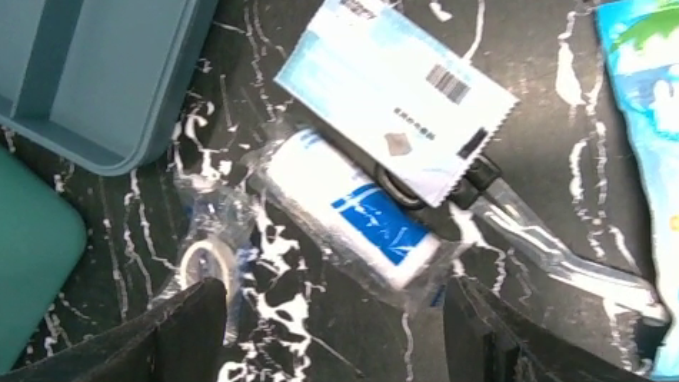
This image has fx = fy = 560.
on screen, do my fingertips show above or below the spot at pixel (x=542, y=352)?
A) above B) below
A)
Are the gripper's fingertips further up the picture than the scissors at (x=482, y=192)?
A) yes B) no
B)
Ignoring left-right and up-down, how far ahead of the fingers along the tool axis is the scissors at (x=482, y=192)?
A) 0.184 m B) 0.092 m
B)
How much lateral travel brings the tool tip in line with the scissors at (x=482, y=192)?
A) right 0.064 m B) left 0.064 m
A)
